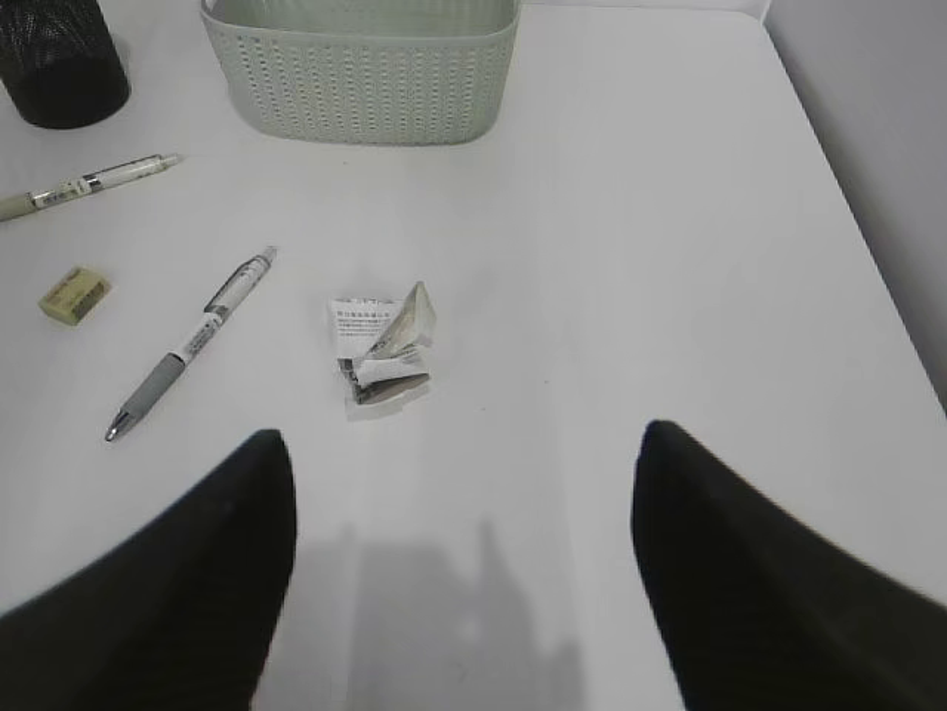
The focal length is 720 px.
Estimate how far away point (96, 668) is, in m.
0.061
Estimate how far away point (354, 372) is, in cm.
38.8
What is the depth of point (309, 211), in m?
0.480
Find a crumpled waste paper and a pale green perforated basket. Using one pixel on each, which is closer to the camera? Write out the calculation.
Crumpled waste paper: pixel (381, 351), depth ≈ 39.1 cm
Pale green perforated basket: pixel (363, 73), depth ≈ 46.8 cm
Comparison: 39.1 < 46.8
Answer: crumpled waste paper
